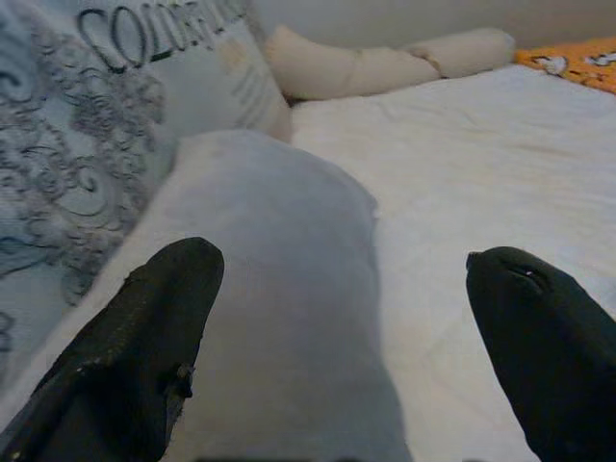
point (516, 322) distance from viewpoint: 8.0 centimeters
point (53, 303) distance from viewpoint: 25.5 centimeters
point (388, 163) distance from viewpoint: 72.6 centimeters
point (351, 188) distance from viewpoint: 42.2 centimeters
point (528, 69) distance from viewpoint: 107.3 centimeters
point (559, 442) distance from viewpoint: 6.8 centimeters
point (32, 175) z-depth: 26.6 centimeters
point (388, 163) distance from point (559, 442): 68.6 centimeters
